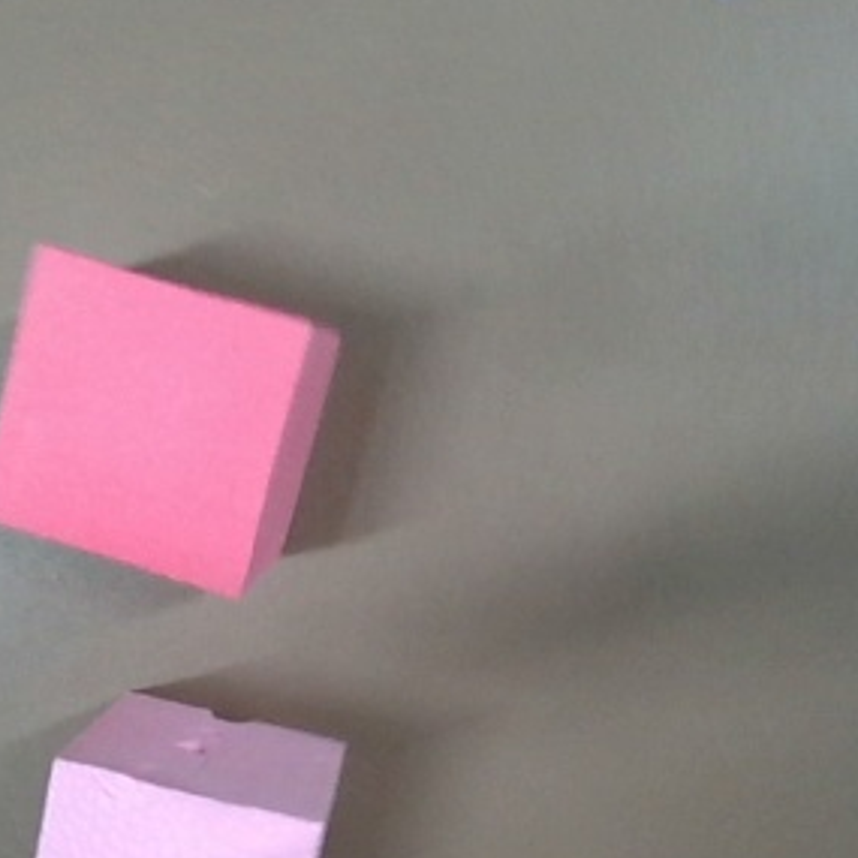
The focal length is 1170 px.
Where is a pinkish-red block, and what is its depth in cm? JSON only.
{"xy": [161, 407], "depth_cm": 24.0}
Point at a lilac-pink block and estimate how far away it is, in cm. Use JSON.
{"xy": [179, 844], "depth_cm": 25.4}
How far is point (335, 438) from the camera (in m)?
0.298
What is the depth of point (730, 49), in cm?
27.4
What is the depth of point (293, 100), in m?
0.286
